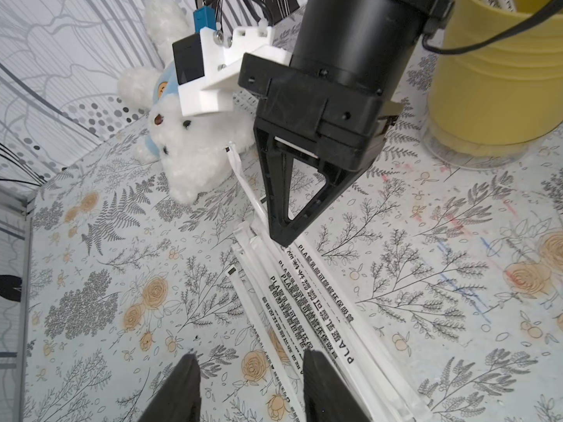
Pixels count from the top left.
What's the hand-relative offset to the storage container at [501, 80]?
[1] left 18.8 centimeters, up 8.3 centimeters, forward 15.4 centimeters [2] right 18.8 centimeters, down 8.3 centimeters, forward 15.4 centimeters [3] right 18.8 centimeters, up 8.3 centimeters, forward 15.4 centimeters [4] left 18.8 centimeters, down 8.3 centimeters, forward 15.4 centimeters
3
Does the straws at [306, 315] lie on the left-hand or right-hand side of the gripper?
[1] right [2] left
1
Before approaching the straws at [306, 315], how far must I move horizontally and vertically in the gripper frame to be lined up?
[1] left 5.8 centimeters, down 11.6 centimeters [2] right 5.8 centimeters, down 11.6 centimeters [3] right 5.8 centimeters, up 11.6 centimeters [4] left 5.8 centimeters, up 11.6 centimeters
2
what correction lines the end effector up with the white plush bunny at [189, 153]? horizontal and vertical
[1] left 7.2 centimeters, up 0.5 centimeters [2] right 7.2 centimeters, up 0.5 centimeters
1
